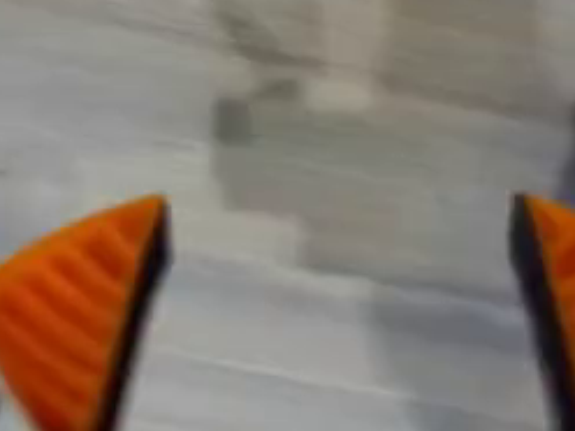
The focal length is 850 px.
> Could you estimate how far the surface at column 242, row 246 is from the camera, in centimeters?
Close to 39.5 cm.
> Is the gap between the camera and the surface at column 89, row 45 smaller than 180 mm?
Nope
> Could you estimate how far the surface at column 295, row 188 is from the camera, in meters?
The depth is 0.387 m.
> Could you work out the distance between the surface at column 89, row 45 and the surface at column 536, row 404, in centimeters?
About 27.1 cm, straight-line.
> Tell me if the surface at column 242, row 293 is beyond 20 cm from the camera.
Yep
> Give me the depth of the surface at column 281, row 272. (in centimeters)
I'd say 39.8 cm.
